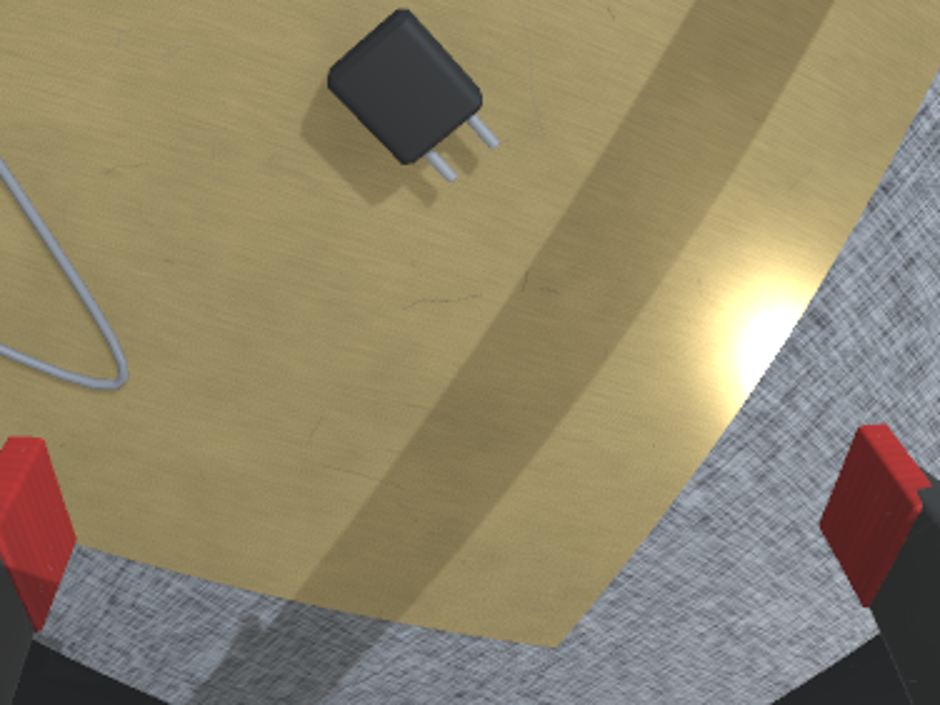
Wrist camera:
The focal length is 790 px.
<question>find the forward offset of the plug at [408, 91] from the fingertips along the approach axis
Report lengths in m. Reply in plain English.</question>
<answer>The fingertips would come level with the plug at [408, 91] after a forward move of 0.175 meters.</answer>
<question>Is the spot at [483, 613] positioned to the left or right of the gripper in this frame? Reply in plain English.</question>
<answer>Aligning the TCP with the spot at [483, 613] requires a shift to the right.</answer>
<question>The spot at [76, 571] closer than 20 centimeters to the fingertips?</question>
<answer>no</answer>
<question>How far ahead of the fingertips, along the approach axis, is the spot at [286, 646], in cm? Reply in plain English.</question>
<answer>Along the gripper's pointing direction, the spot at [286, 646] lies ahead of the fingertips by 21.2 centimeters.</answer>
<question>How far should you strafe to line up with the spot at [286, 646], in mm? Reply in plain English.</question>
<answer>The horizontal offset in the image from the tool tip to the spot at [286, 646] is 71 millimeters to the left.</answer>
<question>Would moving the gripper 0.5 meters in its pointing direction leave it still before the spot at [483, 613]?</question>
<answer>no</answer>
